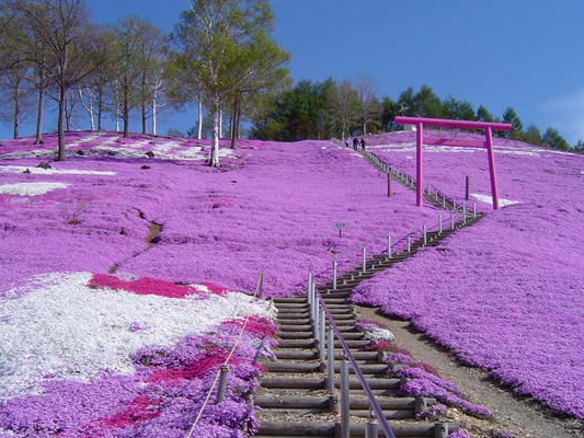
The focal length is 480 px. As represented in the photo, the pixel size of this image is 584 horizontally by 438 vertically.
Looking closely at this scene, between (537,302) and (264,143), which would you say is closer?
(537,302)

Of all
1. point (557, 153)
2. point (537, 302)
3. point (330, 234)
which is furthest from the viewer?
point (557, 153)

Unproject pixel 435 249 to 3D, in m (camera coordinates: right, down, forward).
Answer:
(6.25, 1.31, 20.89)

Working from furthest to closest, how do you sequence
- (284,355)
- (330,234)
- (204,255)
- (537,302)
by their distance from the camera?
(330,234), (204,255), (537,302), (284,355)

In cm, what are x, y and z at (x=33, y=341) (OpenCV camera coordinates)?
(-515, 243, 933)

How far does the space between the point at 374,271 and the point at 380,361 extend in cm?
891

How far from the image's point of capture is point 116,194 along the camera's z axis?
28.2 meters

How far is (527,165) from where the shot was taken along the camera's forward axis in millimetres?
49953

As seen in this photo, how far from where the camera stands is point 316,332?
11.7m

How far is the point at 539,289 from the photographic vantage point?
15.3 metres

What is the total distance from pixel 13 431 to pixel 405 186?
3461cm

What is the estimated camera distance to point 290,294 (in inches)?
644

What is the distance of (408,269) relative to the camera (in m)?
18.4

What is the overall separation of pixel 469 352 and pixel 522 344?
130cm

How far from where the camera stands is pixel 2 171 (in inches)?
1295

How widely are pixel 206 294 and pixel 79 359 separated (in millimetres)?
5944

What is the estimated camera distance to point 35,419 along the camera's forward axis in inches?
262

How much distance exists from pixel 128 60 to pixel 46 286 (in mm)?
47530

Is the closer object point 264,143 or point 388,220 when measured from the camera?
point 388,220

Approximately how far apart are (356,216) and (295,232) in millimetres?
5046

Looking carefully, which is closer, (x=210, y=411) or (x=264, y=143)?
(x=210, y=411)

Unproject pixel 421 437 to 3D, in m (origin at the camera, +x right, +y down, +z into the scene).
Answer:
(2.03, 3.43, 7.52)

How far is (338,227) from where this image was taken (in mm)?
19981
